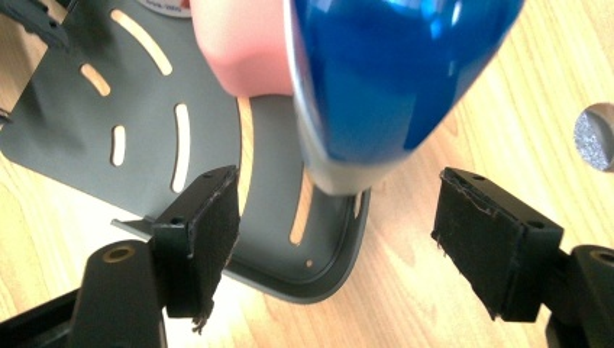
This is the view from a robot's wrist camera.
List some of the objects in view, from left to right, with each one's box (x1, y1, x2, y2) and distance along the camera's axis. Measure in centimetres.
1. dark gray slotted tray: [0, 0, 369, 303], 19.6 cm
2. pink plastic container: [191, 0, 293, 97], 12.8 cm

